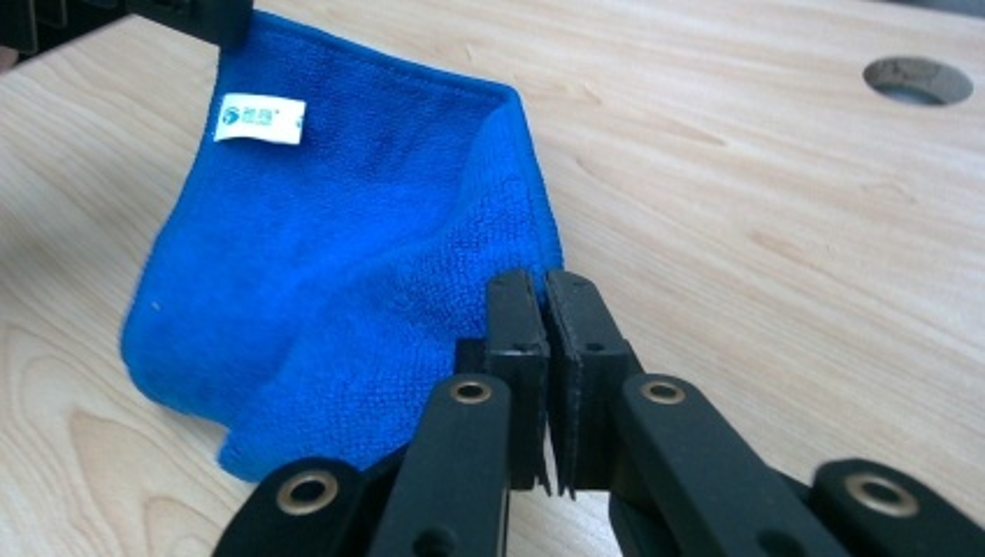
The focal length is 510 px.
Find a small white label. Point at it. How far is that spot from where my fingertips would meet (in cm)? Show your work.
Where the fingertips would meet: pixel (531, 307), depth ≈ 11.2 cm
Small white label: pixel (259, 117), depth ≈ 21.3 cm
Ahead = object depth − fingertip depth = 21.3 − 11.2 = 10.1 cm
Right of the fingertips ≈ -10.7 cm
Down from the fingertips ≈ -7.5 cm
Straight-line distance = √(ahead² + right² + down²) = √(10.1² + (-10.7)² + (-7.5)²) = 16.5 cm
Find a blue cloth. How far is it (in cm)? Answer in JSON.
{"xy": [338, 237], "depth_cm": 21.9}
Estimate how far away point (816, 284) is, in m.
0.200
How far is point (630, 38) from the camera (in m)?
0.332
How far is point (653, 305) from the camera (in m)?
0.202
